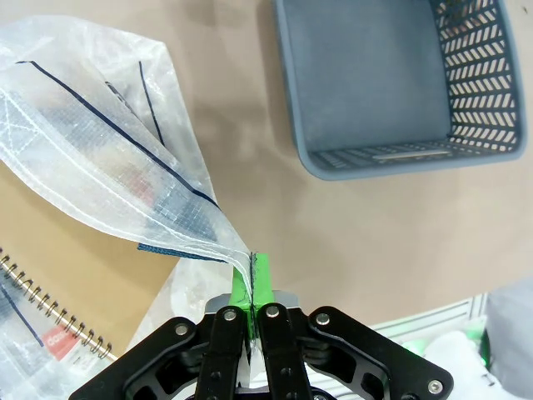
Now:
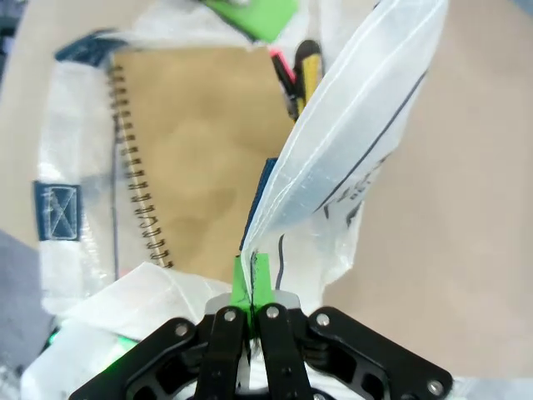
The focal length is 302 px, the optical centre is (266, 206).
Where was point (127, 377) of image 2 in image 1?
on the gripper
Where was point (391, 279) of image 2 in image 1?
[293, 244]
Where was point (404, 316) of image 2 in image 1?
[332, 274]
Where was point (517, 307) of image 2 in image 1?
[477, 210]
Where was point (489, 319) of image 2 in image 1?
[445, 237]
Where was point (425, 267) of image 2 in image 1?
[326, 216]
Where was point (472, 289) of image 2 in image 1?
[401, 215]
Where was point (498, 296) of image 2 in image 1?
[442, 208]
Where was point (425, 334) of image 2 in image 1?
[371, 283]
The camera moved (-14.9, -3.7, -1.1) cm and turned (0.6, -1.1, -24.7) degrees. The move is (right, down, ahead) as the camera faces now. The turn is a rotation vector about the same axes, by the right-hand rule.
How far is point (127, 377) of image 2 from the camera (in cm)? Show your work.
In image 1: it moves with the camera, so can't triangulate
Depth by eye: about 7.4 cm
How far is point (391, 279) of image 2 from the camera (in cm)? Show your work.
In image 1: (293, 244)
Lens distortion: too large to triangulate
Depth by eye: about 36.7 cm
